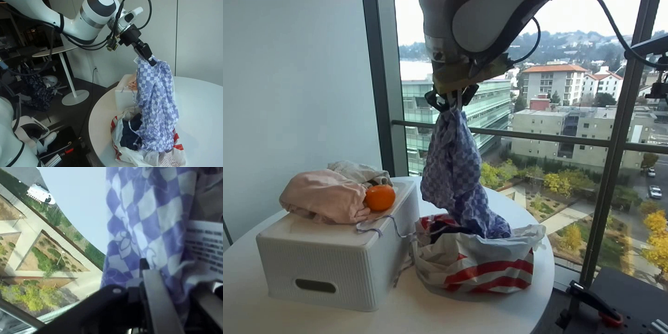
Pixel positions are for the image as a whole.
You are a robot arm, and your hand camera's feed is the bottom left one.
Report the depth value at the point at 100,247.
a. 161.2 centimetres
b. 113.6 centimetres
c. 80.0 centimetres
c
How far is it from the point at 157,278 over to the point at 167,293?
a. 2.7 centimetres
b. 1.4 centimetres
b
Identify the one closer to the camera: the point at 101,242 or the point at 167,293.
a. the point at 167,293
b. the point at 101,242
a
